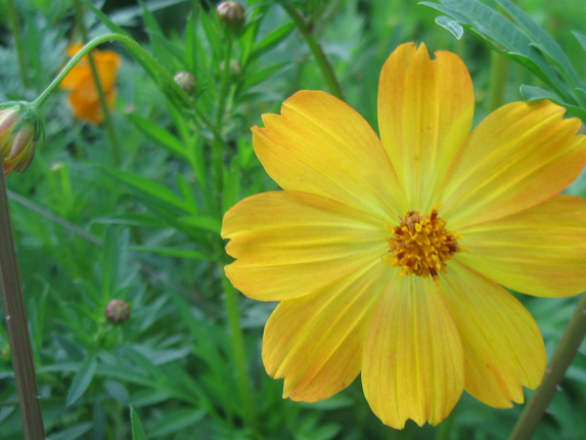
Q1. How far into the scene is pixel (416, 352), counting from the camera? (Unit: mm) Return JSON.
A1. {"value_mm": 145}

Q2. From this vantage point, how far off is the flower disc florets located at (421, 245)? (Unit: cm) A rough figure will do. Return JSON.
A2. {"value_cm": 15}

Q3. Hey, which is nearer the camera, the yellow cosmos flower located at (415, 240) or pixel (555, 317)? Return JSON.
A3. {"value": "yellow cosmos flower located at (415, 240)"}

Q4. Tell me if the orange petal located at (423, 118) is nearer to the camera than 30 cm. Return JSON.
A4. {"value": true}

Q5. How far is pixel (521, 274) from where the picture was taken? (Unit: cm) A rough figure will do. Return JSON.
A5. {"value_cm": 15}

